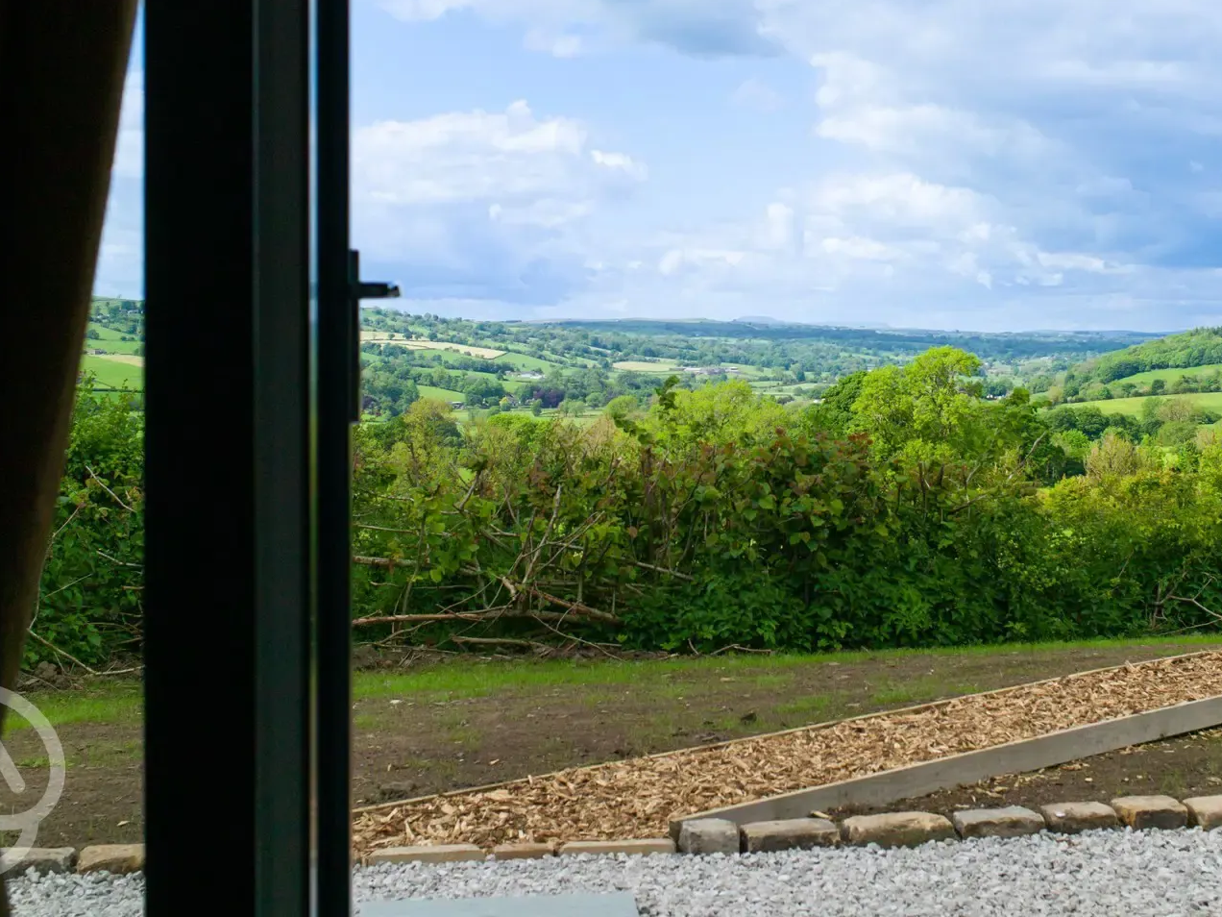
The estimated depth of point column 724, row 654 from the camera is 590.6 cm.
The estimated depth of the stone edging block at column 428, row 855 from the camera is 410.1 cm.
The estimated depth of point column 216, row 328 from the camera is 186.2 cm.
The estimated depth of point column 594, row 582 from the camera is 581.9 cm.
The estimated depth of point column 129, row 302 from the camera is 188.2 cm.
